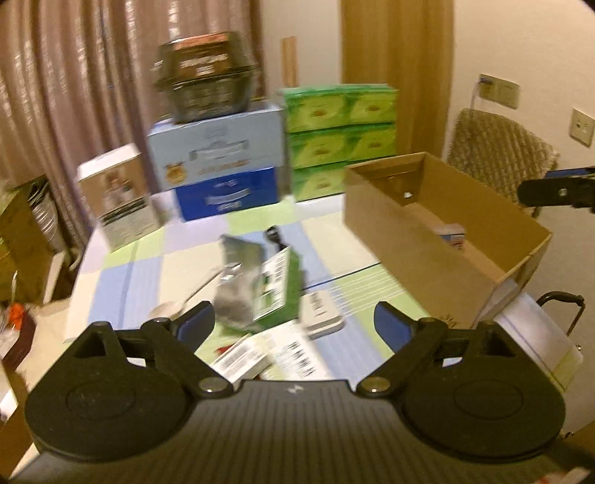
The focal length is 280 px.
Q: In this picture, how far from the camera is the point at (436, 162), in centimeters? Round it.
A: 52
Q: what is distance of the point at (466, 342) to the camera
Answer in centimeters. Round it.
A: 8
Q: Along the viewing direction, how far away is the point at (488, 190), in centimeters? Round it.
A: 42
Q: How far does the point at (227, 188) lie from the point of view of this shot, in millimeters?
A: 586
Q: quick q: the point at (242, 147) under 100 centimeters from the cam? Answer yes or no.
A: Yes.
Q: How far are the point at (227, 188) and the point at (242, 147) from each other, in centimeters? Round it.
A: 10
